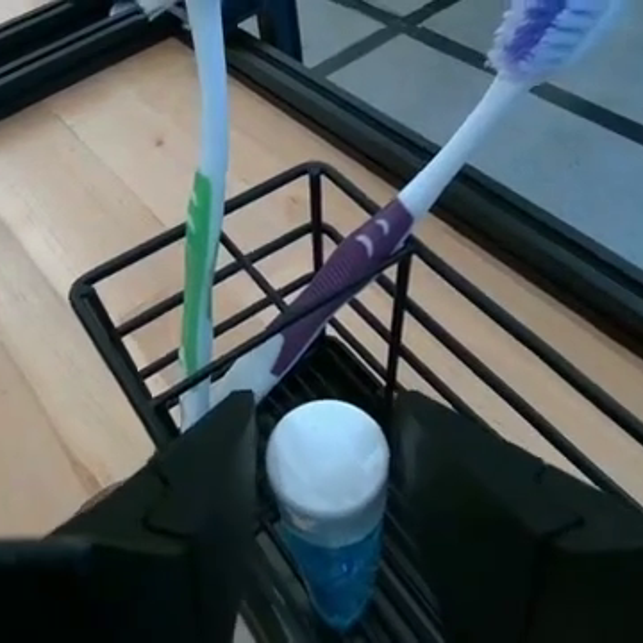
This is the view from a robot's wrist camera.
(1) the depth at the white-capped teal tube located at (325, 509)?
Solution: approx. 10.2 centimeters
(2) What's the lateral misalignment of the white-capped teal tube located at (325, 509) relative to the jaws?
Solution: left 0.2 centimeters
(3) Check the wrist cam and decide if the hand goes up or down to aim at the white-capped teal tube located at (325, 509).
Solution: down
